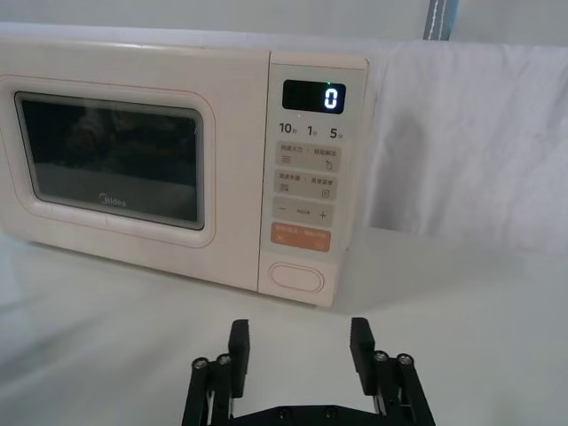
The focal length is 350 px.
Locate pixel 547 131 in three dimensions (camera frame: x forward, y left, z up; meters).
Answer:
(0.555, -0.423, 0.134)

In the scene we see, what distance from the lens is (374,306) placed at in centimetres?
39.4

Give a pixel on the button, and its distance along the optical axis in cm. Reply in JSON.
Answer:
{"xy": [298, 277], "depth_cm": 35.9}

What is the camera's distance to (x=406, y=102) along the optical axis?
1.942 feet

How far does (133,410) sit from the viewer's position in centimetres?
25.6

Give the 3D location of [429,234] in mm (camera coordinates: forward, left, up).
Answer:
(657, -277, -37)

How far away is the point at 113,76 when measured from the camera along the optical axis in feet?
1.08

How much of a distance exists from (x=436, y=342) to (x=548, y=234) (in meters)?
0.42

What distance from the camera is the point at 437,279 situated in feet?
1.51

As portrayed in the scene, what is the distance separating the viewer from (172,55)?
308 millimetres

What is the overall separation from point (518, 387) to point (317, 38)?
1.868 feet

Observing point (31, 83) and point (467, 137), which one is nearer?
point (31, 83)

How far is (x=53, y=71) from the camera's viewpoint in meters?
0.34

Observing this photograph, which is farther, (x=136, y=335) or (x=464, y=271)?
(x=464, y=271)

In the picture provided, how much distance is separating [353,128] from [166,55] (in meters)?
0.18

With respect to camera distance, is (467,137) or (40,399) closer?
(40,399)

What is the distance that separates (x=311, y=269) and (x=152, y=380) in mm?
172

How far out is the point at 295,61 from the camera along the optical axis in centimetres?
28.5
